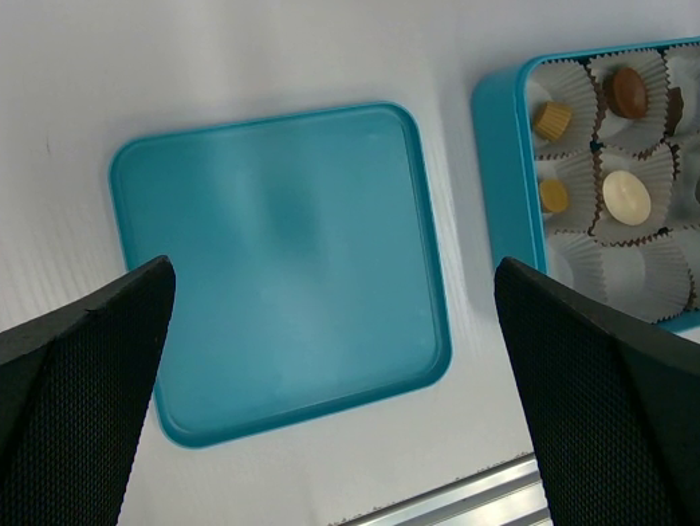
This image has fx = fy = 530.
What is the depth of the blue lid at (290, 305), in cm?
32.9
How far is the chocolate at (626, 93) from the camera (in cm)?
35.0
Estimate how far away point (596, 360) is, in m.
0.092
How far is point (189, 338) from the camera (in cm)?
31.2
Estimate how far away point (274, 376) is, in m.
0.326
